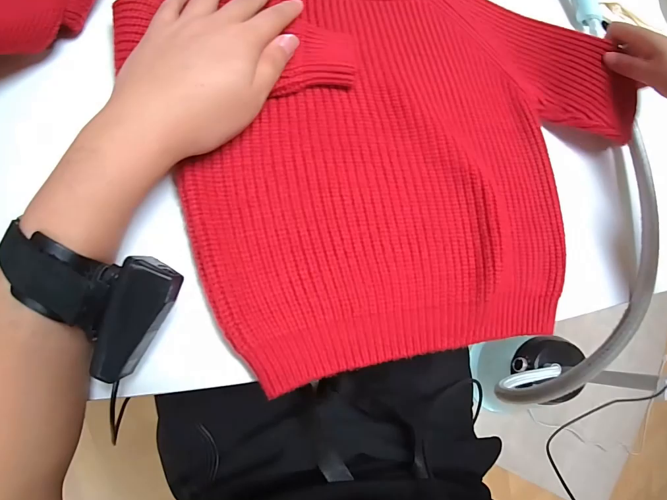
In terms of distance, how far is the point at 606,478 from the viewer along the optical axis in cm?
115.0

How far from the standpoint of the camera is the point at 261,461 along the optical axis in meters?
0.37

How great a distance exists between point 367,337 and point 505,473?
1.15 meters

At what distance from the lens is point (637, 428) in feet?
3.96

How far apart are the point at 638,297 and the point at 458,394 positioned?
0.25 m

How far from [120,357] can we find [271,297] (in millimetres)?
96

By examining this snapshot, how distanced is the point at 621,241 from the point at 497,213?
20.9cm

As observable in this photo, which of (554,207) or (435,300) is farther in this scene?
(554,207)

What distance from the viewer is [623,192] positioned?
0.37 m

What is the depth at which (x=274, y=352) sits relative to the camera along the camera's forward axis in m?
0.23

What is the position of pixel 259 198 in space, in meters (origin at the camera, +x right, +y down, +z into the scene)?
(-0.046, -0.032, 0.248)

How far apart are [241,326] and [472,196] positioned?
188mm

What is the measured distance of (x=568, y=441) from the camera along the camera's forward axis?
1069 millimetres

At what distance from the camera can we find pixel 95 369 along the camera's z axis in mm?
178

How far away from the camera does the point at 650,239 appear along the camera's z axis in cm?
33.3

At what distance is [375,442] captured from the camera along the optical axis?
389 mm

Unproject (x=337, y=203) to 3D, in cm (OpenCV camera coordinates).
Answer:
(0.2, -3.0, 26.1)

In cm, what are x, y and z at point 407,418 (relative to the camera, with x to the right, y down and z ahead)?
(7.9, 17.7, 39.6)

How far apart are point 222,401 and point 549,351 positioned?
86.8 cm
